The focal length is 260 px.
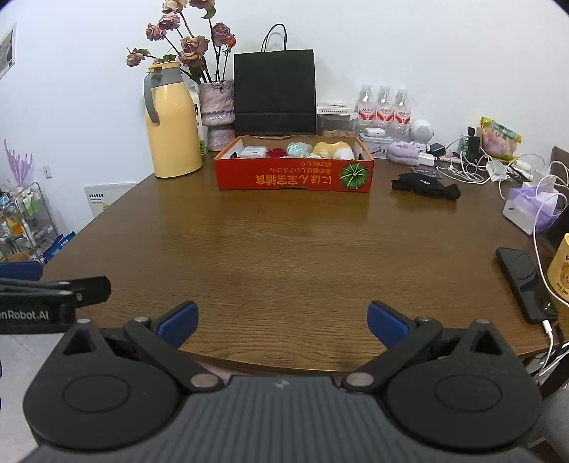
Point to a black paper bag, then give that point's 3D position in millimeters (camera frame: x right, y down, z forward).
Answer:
(274, 93), at (-31, -435, 711)

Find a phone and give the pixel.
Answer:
(526, 281)

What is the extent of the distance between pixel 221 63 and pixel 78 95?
0.807 metres

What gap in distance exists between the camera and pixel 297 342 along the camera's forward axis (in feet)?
0.810

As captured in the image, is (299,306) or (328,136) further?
(328,136)

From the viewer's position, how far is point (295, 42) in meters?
0.692

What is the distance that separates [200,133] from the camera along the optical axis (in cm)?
78.1

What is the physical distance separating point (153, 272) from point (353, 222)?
32.1 centimetres

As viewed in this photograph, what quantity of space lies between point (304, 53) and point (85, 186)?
126.9 centimetres

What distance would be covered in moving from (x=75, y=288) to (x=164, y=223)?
0.346 metres

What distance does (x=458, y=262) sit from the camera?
0.333m

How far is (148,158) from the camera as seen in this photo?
1.002 metres

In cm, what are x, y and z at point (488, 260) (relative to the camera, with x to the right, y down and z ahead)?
(32.8, 3.5, 33.2)

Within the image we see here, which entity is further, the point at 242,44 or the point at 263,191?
the point at 242,44

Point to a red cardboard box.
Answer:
(294, 177)

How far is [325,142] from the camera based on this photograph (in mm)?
678

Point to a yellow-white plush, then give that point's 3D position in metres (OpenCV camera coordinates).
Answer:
(334,150), at (0.128, -0.226, 0.645)

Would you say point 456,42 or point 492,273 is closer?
point 492,273

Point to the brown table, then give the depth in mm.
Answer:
[284, 249], 375 mm

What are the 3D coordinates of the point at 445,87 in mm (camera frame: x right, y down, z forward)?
(552, -516, 673)

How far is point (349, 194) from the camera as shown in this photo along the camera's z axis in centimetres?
52.4

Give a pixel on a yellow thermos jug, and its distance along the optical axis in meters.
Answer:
[172, 120], 0.571 meters

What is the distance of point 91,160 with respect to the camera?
1.038 m
